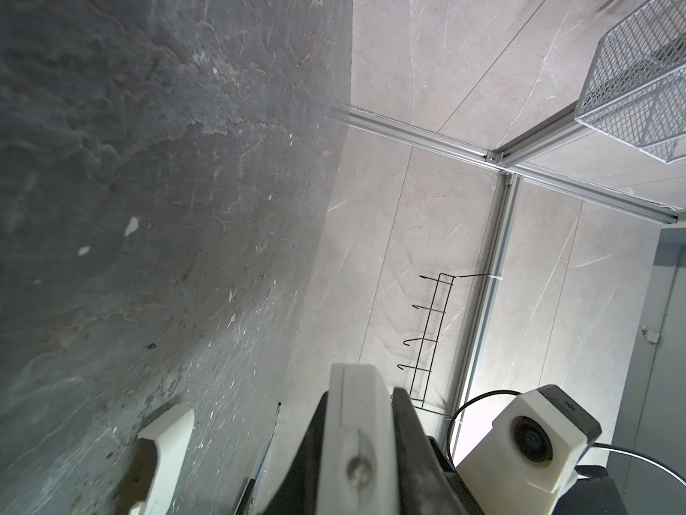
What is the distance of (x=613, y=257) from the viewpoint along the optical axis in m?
0.767

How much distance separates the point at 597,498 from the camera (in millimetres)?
187

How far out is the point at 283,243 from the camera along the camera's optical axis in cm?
32.3

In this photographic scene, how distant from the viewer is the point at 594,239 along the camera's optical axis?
2.518 feet

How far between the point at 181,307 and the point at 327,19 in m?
0.263

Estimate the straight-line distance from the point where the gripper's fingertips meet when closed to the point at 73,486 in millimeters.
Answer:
100

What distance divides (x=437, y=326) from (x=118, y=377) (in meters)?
0.761

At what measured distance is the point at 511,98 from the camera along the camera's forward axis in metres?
0.497

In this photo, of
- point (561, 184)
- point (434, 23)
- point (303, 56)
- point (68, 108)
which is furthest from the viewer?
point (561, 184)

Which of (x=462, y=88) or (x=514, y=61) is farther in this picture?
(x=462, y=88)

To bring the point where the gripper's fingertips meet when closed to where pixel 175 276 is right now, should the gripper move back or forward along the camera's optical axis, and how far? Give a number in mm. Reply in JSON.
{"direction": "forward", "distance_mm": 34}

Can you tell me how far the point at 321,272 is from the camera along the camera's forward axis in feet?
2.568

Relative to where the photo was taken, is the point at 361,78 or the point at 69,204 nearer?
the point at 69,204

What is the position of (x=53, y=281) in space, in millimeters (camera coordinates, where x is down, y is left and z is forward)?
(5, 71, 78)

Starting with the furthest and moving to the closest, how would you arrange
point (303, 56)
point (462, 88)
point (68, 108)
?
1. point (462, 88)
2. point (303, 56)
3. point (68, 108)

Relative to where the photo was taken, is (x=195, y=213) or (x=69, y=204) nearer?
(x=69, y=204)

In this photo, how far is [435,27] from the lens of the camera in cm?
39.5

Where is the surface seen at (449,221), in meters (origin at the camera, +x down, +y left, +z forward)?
(-0.094, -0.297, 0.771)

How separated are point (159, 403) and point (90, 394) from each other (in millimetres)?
53

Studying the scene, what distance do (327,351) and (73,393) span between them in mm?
725

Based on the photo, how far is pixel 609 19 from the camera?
302 mm

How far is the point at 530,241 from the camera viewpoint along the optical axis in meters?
0.768

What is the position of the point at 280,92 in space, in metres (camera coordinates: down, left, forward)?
(-0.103, 0.041, 0.192)

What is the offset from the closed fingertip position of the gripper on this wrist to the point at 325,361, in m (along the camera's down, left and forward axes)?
(0.213, 0.050, 0.697)

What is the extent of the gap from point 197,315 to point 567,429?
195 millimetres

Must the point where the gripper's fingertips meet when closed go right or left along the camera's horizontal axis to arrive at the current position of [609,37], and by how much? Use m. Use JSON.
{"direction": "right", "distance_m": 0.295}

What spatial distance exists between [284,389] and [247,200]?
715 millimetres
